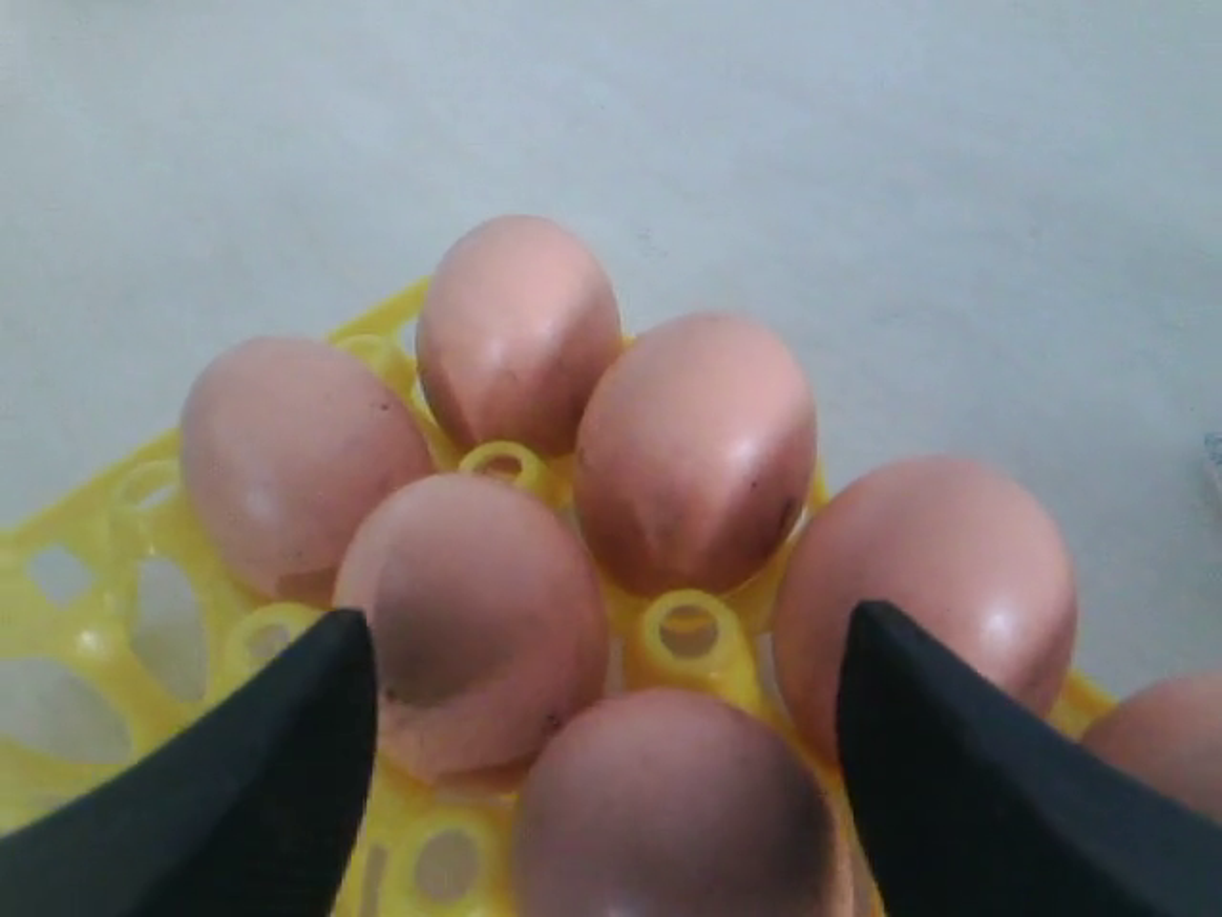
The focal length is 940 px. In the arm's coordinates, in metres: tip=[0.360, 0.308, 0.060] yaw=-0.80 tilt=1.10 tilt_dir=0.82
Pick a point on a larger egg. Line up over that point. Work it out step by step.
Larger egg: pixel (940, 535)
Where the gripper would land: (605, 678)
Gap right in the image ≈ 0.046 m
Gap up in the image ≈ 0.018 m
Image right, in the arm's axes = (cos(yaw), sin(yaw)) = (cos(-0.80), sin(-0.80)) = (0.697, -0.717)
Image up, in the arm's axes = (-sin(yaw), cos(yaw)) = (0.717, 0.697)
Move = gap right · image right + gap up · image up = 0.046 · (0.697, -0.717) + 0.018 · (0.717, 0.697) = (0.045, -0.020) m
Goal = tip + move = (0.360, 0.308) + (0.045, -0.020) = (0.405, 0.288) m
Distance to move = √(0.045² + (-0.020)²) = 0.049 m
Lined up to begin with (within 0.02 m)? 0.049 ≥ 0.02, so no
